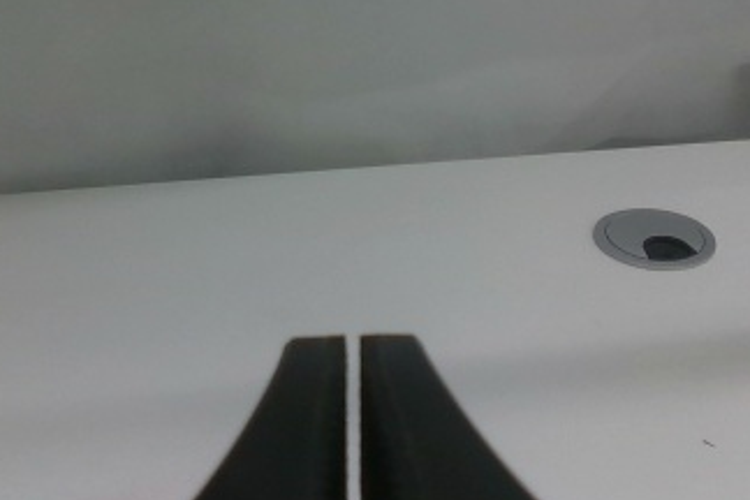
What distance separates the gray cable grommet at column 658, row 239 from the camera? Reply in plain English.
About 51.7 cm.

